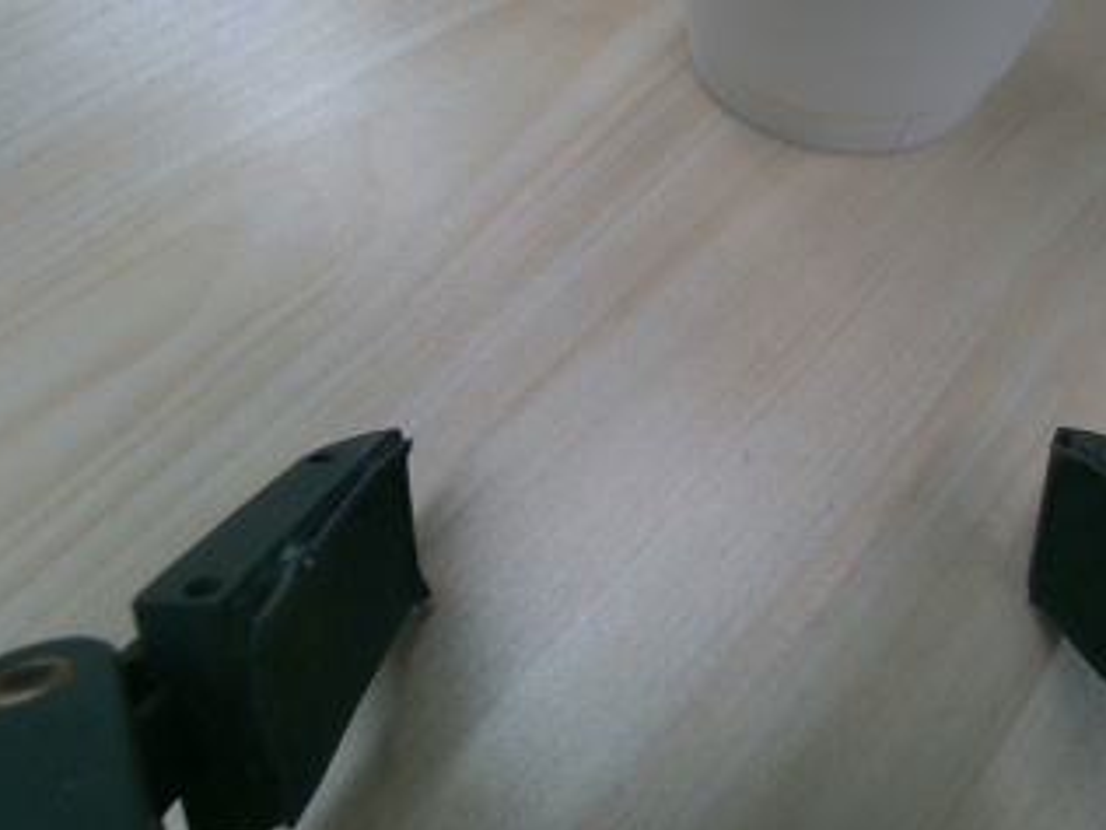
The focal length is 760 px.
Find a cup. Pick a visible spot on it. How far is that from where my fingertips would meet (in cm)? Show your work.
Where the fingertips would meet: at (716, 471), depth ~ 11.4 cm
Cup: at (848, 75), depth ~ 12.1 cm
Forward = object depth - fingertip depth = 12.1 - 11.4 = 0.7 cm
Right of the fingertips ~ 2.2 cm
Down from the fingertips ~ -6.3 cm
Distance = sqrt(forward**2 + right**2 + down**2) = sqrt(0.7**2 + 2.2**2 + (-6.3)**2) = 6.7 cm
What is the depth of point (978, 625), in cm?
10.3
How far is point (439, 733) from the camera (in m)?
0.097
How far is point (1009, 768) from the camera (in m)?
0.095
